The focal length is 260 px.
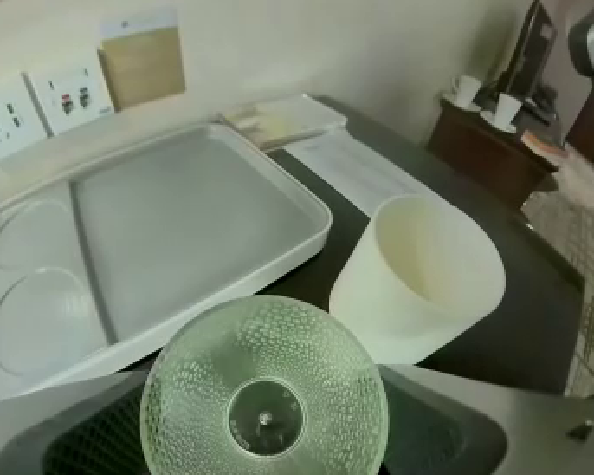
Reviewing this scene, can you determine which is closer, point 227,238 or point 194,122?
point 227,238

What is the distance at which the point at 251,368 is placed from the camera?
0.260 feet

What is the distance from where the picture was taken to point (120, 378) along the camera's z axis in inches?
2.53

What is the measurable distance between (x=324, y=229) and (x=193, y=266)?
0.369 ft

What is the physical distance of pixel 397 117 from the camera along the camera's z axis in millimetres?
782

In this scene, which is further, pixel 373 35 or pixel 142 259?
pixel 373 35

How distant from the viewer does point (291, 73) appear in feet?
1.431

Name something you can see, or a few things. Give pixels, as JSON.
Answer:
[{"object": "green textured glass cup", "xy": [264, 418]}]

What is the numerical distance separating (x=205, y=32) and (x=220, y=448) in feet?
1.422

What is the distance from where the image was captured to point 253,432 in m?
0.066

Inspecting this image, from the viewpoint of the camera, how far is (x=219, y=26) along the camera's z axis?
30.2 cm

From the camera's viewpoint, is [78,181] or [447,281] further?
[78,181]

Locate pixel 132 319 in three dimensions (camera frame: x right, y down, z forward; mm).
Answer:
(-116, 59, 159)

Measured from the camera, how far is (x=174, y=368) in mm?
70

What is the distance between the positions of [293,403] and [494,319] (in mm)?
240

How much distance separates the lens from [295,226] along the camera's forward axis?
242 mm

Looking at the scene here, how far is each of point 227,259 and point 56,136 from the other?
292 mm

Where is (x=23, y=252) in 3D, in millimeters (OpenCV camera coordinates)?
(-249, 13, 163)
